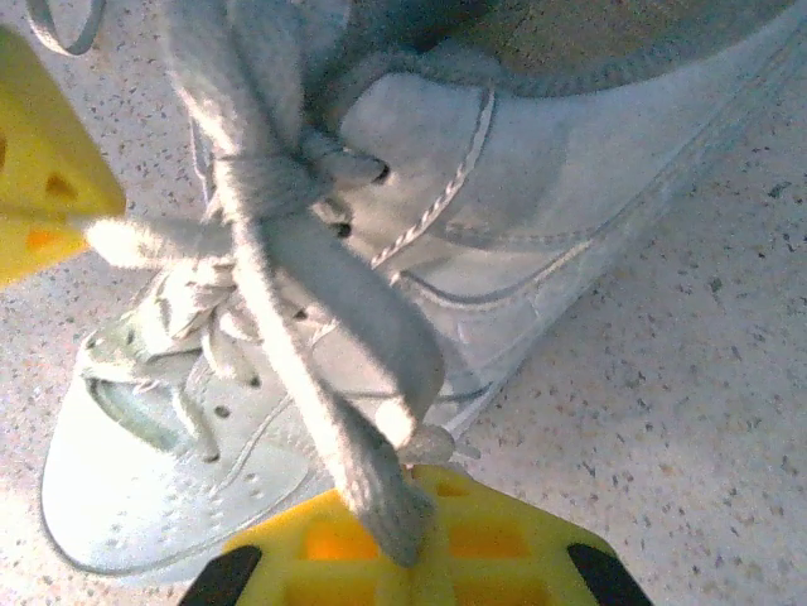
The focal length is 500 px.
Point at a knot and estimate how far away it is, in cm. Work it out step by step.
Position in the image: (270, 186)
Edge pixels: (218, 188), (329, 188)
Size in pixels = 329 - 218 = 111 px
Physical size ≈ 1.4 cm
Depth = focal length × physical size / size in pixels = 500 × 1.4 / 111 = 6.3 cm
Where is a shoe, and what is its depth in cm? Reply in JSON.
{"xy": [511, 195], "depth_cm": 7.6}
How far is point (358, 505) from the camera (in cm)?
6.1
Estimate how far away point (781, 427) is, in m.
0.14
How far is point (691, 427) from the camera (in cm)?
15.0
